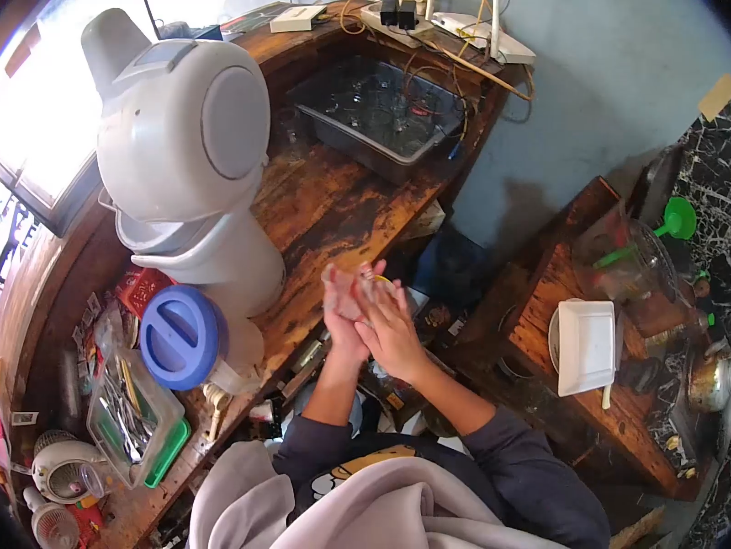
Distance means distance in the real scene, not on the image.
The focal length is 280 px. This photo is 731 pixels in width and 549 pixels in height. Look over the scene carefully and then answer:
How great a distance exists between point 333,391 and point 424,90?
72.0 centimetres

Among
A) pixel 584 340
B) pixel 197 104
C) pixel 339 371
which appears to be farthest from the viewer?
pixel 584 340

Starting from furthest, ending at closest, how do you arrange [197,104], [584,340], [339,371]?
1. [584,340]
2. [339,371]
3. [197,104]

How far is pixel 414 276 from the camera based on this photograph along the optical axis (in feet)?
4.732

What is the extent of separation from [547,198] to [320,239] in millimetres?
716

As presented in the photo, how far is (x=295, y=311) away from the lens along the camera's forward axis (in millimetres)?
527

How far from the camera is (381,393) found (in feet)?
4.020

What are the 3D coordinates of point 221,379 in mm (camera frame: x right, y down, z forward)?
(-176, 126, 294)

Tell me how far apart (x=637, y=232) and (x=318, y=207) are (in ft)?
2.228

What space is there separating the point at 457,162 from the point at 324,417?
2.112 ft

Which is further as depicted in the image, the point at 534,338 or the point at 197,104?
the point at 534,338

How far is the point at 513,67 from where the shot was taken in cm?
44.7

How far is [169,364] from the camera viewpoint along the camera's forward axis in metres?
0.271

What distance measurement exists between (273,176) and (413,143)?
345 millimetres

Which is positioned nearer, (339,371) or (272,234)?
(339,371)

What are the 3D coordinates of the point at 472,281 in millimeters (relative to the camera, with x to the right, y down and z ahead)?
(489, 31, 1227)

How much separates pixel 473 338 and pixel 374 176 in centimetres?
67.8

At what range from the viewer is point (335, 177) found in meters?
0.630

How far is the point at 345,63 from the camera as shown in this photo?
0.679 m

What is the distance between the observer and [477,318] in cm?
102.6

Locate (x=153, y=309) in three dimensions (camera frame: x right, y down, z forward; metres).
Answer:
(-0.275, 0.042, 0.285)

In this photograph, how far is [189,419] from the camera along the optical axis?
439 mm
